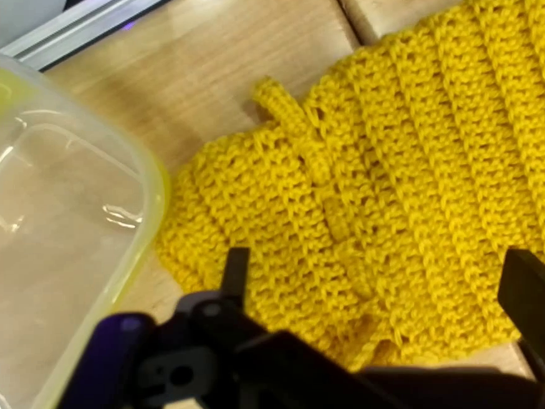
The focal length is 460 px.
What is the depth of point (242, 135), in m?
0.228
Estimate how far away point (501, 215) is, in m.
0.231
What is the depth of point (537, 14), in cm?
22.1
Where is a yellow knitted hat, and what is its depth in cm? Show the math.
Location: (477, 140)
Endpoints: (370, 47), (473, 350)
Span in pixels = √((473 − 370)² + (350 − 47)²) = 320 px
True span ≈ 15.9 cm
Depth = focal length × true span / span in pixels = 460 × 15.9 / 320 = 22.9 cm
